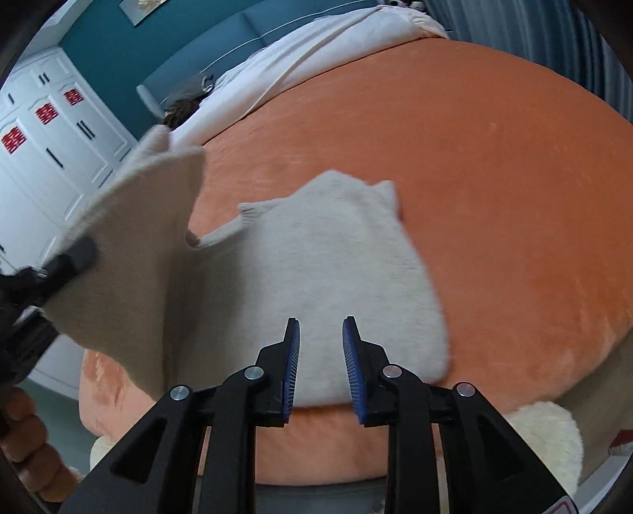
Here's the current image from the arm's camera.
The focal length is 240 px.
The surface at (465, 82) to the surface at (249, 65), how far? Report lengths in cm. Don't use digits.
Ninety-one centimetres.
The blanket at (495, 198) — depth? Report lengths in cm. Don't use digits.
Twenty-one centimetres.
